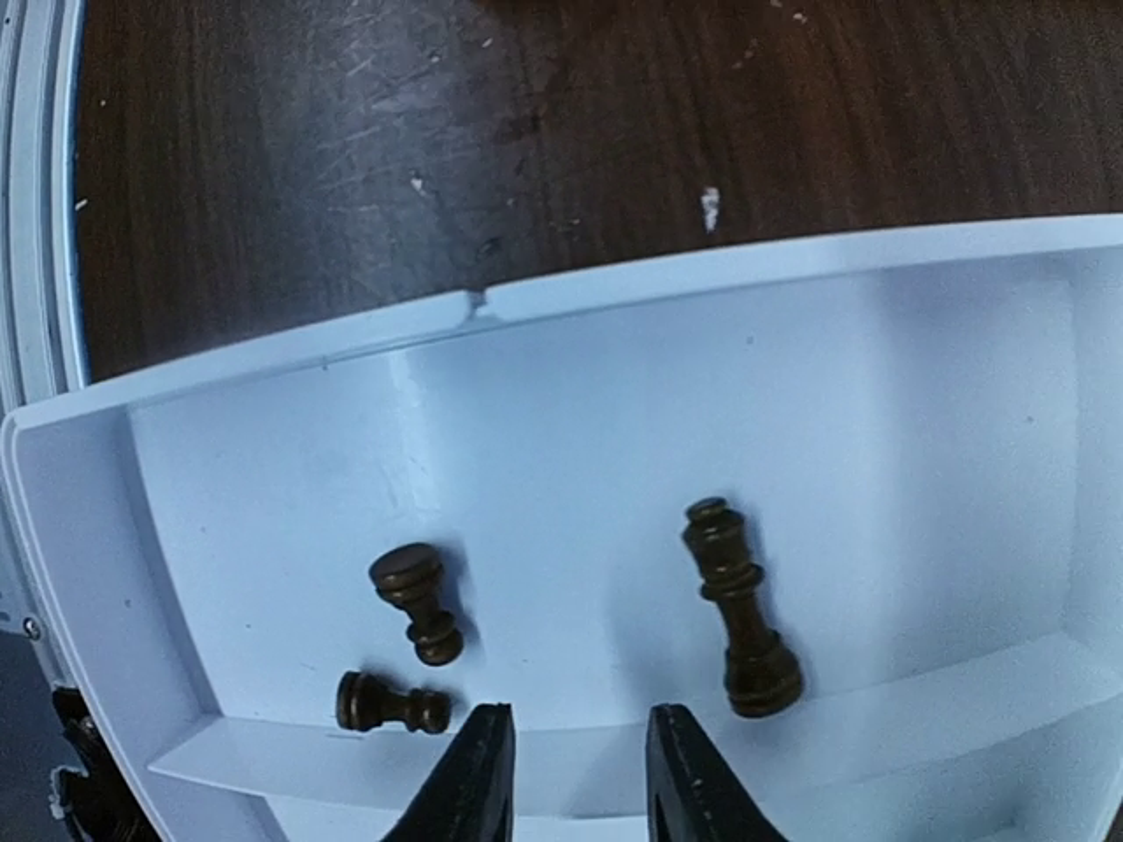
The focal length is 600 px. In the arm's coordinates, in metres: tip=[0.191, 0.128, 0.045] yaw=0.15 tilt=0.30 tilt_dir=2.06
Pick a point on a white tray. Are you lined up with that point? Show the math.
White tray: pixel (906, 411)
Going straight down, the gripper lands at: (596, 636)
Offset right in the picture ≈ 0.067 m
Offset up in the picture ≈ 0.051 m
Picture right, in the arm's axes = (cos(yaw), sin(yaw)) = (cos(0.15), sin(0.15)) = (0.989, 0.149)
Picture up, in the arm's axes = (-sin(yaw), cos(yaw)) = (-0.149, 0.989)
Move = offset right × picture right + offset up × picture up = 0.067 × (0.989, 0.149) + 0.051 × (-0.149, 0.989) = (0.059, 0.060) m
Goal = tip + move = (0.191, 0.128) + (0.059, 0.060) = (0.250, 0.188) m
Length of the move = √(0.059² + 0.060²) = 0.084 m
Lined up (within 0.02 m)? 0.084 ≥ 0.02, so no
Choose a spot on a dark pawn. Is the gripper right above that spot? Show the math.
Dark pawn: pixel (407, 574)
Going straight down, the gripper lands at: (596, 636)
Offset right in the picture ≈ -0.040 m
Offset up in the picture ≈ 0.017 m
Picture right, in the arm's axes = (cos(yaw), sin(yaw)) = (cos(0.15), sin(0.15)) = (0.989, 0.149)
Picture up, in the arm's axes = (-sin(yaw), cos(yaw)) = (-0.149, 0.989)
Move = offset right × picture right + offset up × picture up = -0.040 × (0.989, 0.149) + 0.017 × (-0.149, 0.989) = (-0.042, 0.011) m
Goal = tip + move = (0.191, 0.128) + (-0.042, 0.011) = (0.149, 0.139) m
Length of the move = √((-0.042)² + 0.011²) = 0.043 m
Lined up (within 0.02 m)? 0.043 ≥ 0.02, so no
